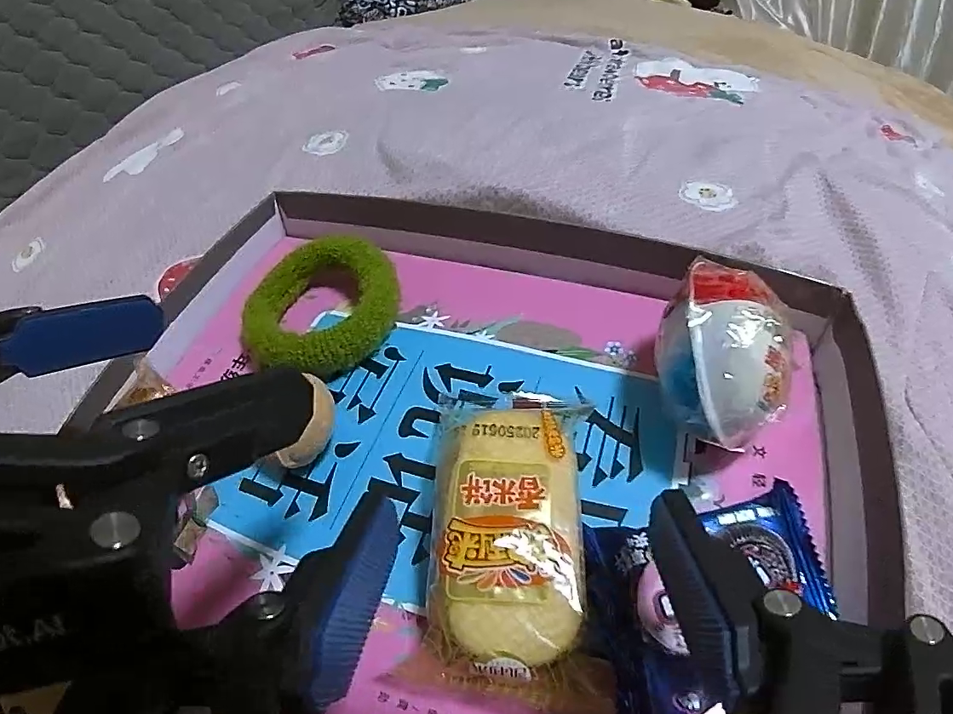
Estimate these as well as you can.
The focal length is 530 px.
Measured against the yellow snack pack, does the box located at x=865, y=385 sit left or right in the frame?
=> Right.
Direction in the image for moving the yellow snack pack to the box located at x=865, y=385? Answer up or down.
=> Up.
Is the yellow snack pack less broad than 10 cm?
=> Yes.
